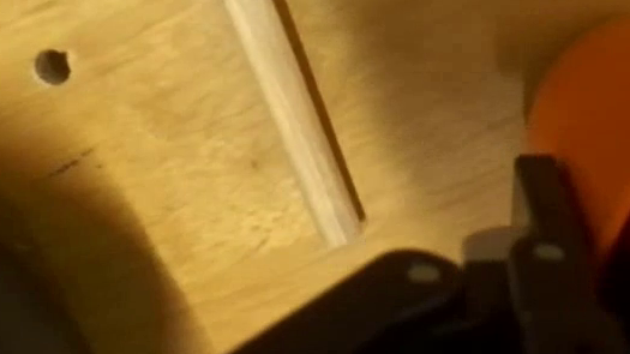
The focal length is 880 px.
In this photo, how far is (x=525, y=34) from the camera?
21.5 cm

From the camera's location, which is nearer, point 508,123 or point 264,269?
point 508,123

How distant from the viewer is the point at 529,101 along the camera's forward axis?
221 mm

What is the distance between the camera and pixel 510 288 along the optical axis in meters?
0.119

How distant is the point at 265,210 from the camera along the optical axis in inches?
9.59

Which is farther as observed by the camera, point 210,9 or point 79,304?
point 79,304

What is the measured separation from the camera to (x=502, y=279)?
0.420 ft

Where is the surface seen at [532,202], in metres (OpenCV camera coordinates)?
(0.036, 0.004, 0.145)

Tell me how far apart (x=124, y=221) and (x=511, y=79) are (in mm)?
113

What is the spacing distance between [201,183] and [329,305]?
0.134 m

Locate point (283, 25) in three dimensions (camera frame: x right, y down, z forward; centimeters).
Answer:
(-0.8, -3.9, 22.6)

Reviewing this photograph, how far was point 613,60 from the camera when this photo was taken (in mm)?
178

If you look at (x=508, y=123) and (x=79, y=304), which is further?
(x=79, y=304)

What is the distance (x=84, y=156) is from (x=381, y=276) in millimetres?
146

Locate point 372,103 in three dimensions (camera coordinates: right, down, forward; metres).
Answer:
(0.015, -0.019, 0.228)

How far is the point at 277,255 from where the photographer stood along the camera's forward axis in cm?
24.8

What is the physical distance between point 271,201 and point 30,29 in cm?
7.6

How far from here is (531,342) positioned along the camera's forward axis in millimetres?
98

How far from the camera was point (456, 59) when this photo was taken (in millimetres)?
220

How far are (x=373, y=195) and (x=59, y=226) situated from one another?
89 mm

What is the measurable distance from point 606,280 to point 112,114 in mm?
149
